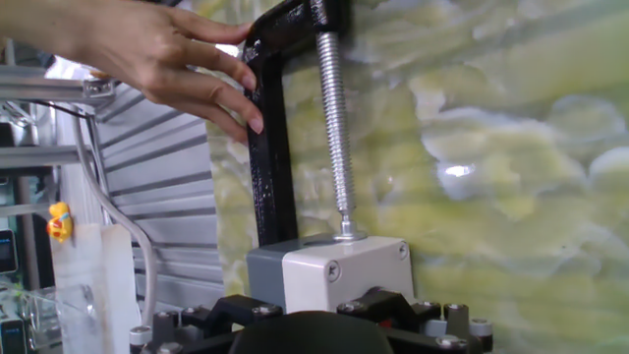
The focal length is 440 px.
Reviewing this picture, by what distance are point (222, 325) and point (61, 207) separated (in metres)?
1.23

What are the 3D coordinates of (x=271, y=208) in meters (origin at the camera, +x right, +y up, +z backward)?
(-0.038, -0.029, -0.365)

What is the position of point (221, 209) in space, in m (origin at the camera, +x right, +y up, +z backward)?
(-0.100, -0.038, -0.462)

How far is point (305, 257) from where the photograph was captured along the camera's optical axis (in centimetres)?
24.8

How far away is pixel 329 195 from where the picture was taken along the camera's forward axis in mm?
340

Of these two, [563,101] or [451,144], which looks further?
[451,144]

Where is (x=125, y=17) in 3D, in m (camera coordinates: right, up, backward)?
(-0.145, 0.117, -0.336)

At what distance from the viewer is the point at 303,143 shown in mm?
357

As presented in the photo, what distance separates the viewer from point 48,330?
1.27m

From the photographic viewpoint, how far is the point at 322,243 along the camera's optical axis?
0.927 ft

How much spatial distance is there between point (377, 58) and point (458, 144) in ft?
0.27

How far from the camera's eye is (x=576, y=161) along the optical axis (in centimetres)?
21.1

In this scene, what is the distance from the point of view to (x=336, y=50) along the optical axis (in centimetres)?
29.4

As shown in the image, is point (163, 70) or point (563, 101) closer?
point (563, 101)

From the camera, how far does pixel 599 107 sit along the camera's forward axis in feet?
0.66

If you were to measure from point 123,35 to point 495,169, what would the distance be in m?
0.28

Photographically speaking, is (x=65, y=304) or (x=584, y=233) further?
(x=65, y=304)

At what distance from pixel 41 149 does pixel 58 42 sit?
19.37 inches

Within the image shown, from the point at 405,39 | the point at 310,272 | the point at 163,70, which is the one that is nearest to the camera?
the point at 310,272

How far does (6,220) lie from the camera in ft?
6.53

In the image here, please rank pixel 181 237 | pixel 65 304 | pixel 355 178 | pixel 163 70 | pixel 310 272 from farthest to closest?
pixel 65 304, pixel 181 237, pixel 163 70, pixel 355 178, pixel 310 272

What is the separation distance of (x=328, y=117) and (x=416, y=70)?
63mm

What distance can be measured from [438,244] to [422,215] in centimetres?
2.0
